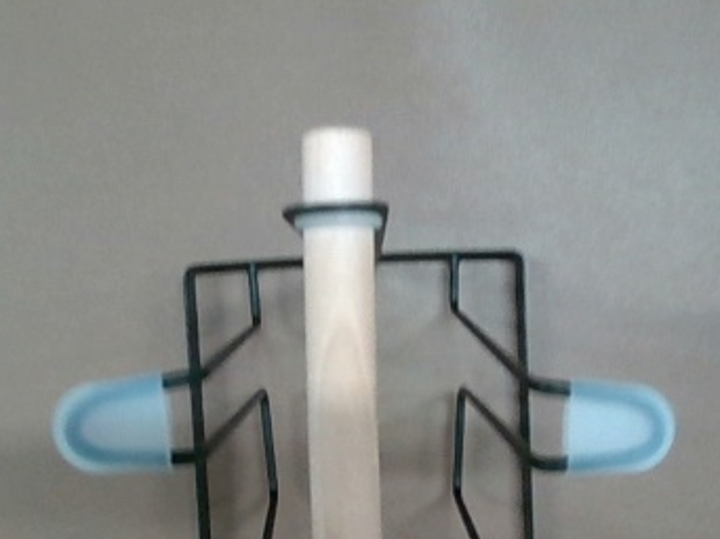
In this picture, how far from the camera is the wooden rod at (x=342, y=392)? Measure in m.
Roughly 0.143 metres from the viewpoint.

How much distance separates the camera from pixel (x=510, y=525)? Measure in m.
Around 0.320 metres.

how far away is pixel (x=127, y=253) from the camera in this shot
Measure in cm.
It's 33.0 centimetres away.

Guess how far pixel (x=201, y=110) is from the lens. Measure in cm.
It's roughly 33.2 centimetres from the lens.

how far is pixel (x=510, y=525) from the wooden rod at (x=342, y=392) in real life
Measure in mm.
Close to 205 millimetres.

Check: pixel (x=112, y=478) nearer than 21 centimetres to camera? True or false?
false

